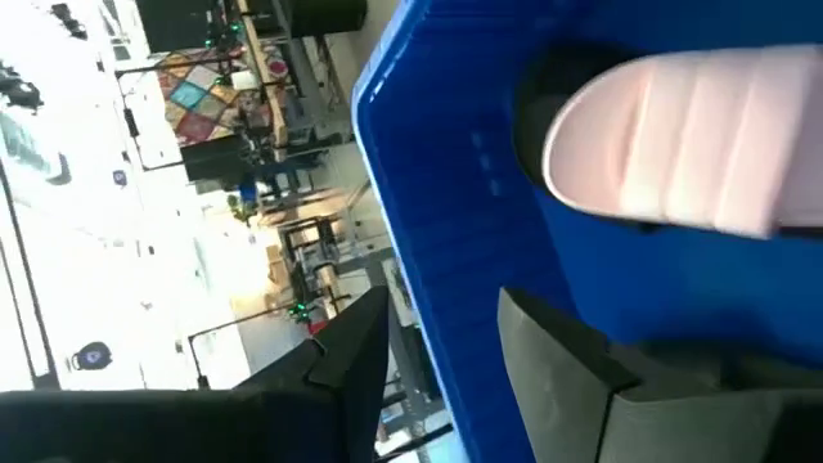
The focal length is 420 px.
Question: Give the along-axis distance from the fingertip plane to the bin at x=437, y=257. (Unit: centimeters)
Answer: approximately 32.6 cm

